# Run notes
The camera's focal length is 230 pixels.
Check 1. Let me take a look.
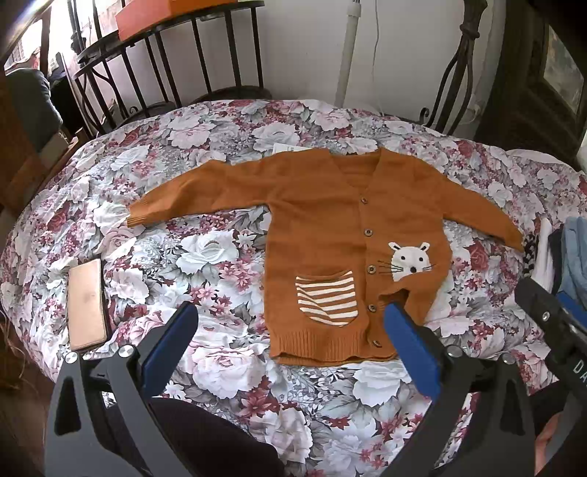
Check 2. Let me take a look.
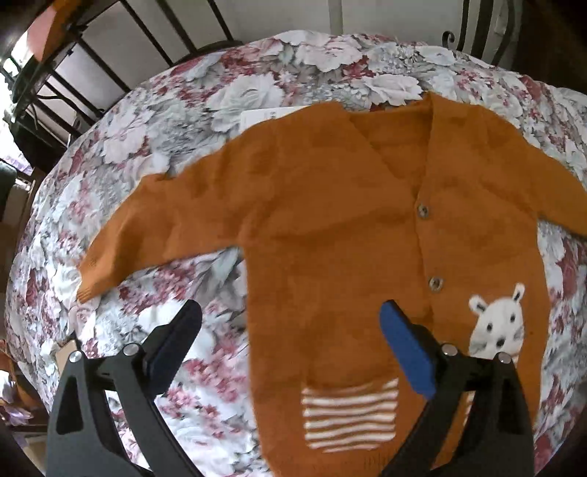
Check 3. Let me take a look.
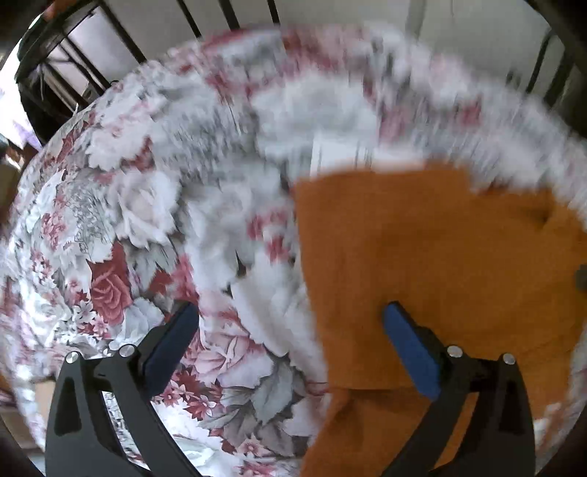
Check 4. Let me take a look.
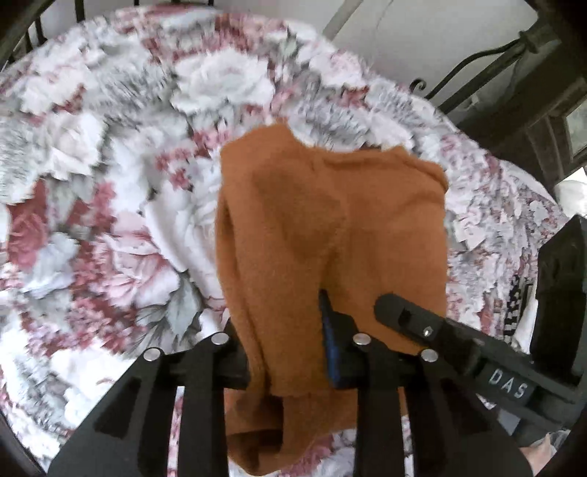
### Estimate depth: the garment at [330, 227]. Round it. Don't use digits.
Eleven centimetres

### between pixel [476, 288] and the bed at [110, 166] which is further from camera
Pixel [476, 288]

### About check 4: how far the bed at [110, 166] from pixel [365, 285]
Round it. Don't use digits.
Twenty centimetres

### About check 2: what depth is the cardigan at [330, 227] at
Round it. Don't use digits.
Twenty-one centimetres

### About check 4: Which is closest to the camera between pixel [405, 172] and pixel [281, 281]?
Pixel [281, 281]

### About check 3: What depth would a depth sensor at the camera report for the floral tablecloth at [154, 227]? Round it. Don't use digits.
Thirteen centimetres

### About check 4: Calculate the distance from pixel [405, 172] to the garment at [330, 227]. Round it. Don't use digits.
Seven centimetres

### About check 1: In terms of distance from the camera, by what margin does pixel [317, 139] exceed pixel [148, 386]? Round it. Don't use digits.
Forty-four centimetres

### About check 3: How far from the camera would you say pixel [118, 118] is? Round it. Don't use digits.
Fifteen centimetres

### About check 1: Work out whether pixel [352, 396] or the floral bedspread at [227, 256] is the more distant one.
The floral bedspread at [227, 256]

